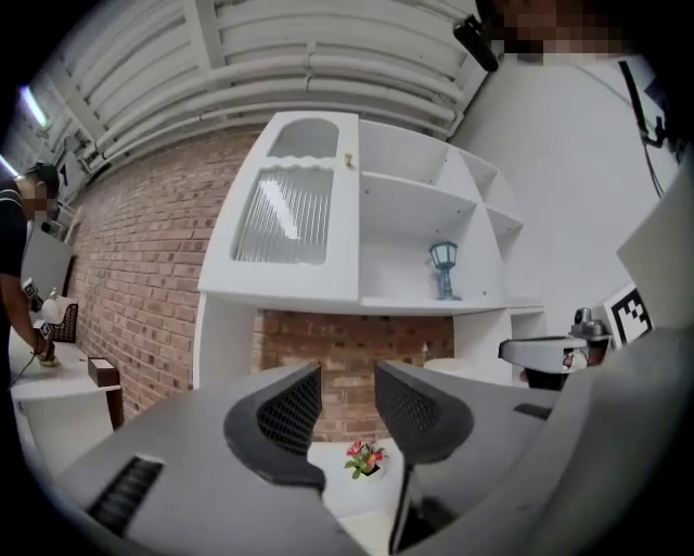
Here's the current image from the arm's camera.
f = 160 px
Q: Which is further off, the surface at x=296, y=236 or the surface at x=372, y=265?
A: The surface at x=372, y=265, I'd say.
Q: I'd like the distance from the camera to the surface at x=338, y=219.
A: The camera is 30.2 cm from the surface at x=338, y=219.
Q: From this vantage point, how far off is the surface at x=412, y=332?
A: The surface at x=412, y=332 sits about 59.1 cm away.
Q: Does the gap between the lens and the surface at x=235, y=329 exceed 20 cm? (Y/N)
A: Y.
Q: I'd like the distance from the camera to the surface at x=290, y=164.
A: About 33.4 cm.
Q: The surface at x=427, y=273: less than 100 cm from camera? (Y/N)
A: Y.
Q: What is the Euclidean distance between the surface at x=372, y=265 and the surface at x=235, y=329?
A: I get 45.9 cm.
